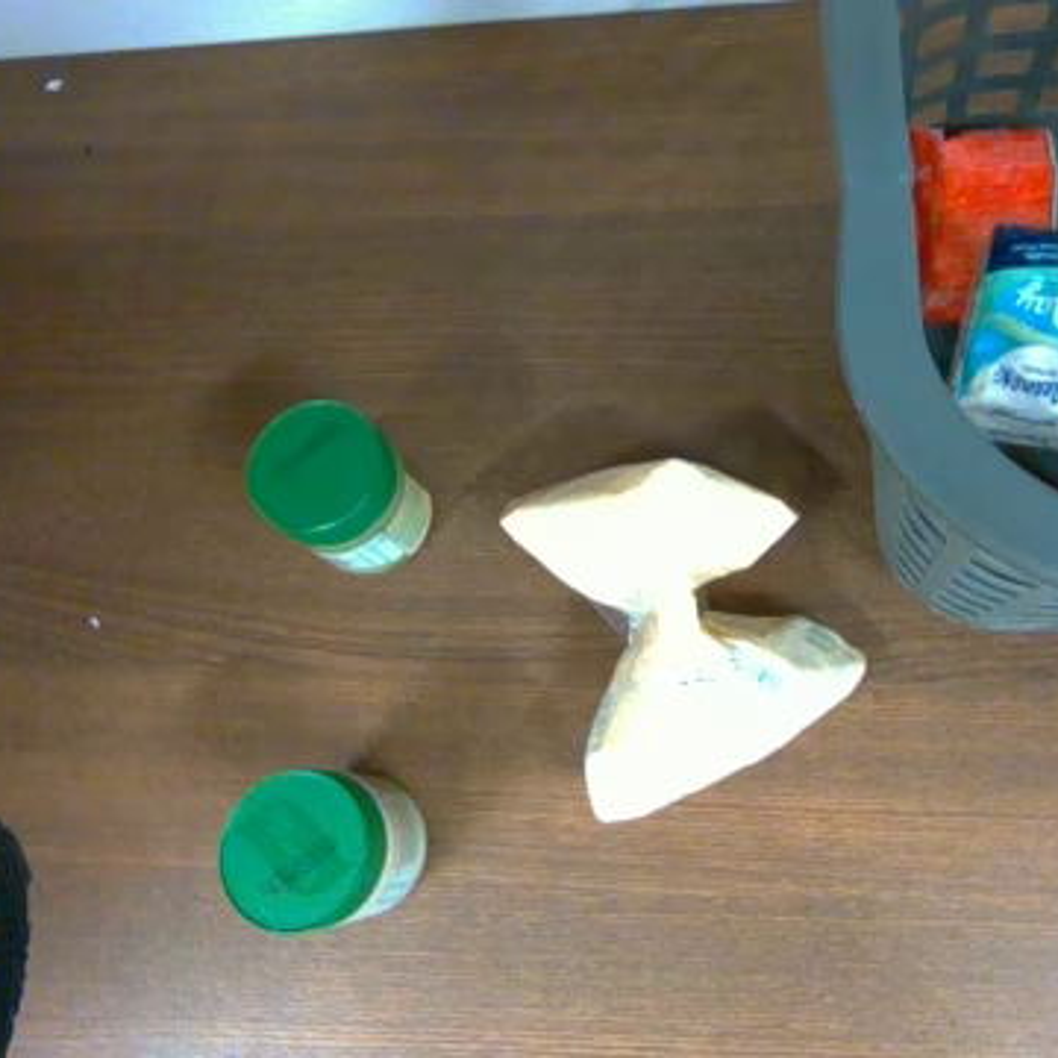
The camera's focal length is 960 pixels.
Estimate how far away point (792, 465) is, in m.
0.503
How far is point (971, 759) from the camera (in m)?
0.450
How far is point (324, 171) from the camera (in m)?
0.599
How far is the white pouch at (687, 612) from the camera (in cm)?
43.8
